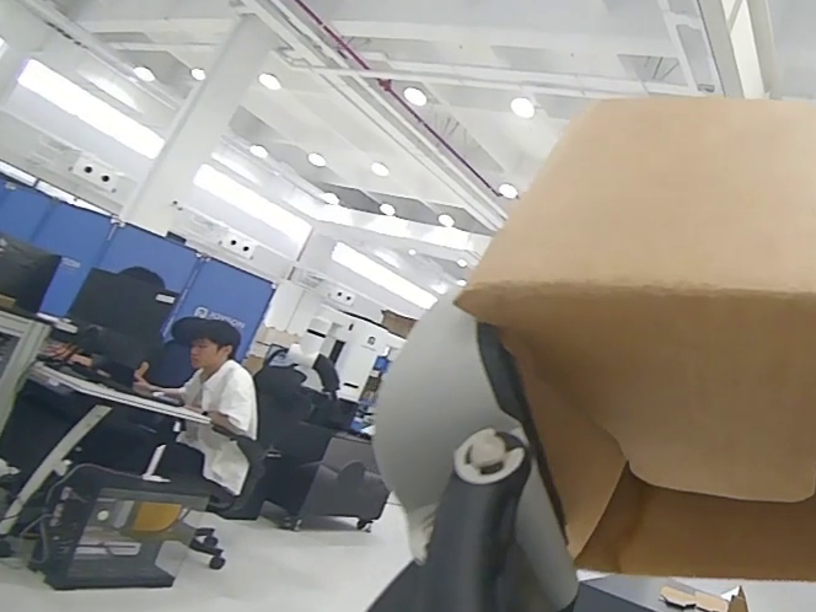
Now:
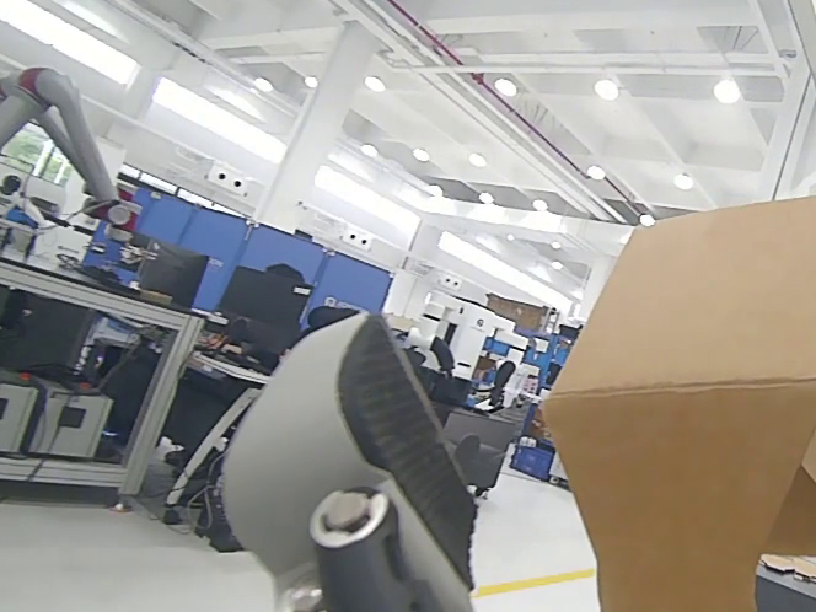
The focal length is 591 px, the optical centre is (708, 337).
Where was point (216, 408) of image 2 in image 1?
[59, 427]
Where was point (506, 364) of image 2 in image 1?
hidden
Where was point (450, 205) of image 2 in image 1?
[346, 215]
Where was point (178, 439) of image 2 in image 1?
[14, 460]
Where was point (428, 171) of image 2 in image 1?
[324, 177]
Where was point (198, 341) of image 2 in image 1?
[42, 350]
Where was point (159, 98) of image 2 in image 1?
[25, 81]
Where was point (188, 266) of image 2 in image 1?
[37, 265]
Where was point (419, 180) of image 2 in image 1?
[313, 186]
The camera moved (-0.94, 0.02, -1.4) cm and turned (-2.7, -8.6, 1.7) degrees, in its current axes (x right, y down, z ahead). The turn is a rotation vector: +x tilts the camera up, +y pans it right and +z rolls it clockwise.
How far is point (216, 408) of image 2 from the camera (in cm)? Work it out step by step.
Match in image 1: (59, 427)
Lens distortion: too large to triangulate
Depth: about 262.4 cm
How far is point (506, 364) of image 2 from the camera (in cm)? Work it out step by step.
Match in image 1: hidden, so can't triangulate
Depth: about 489.8 cm
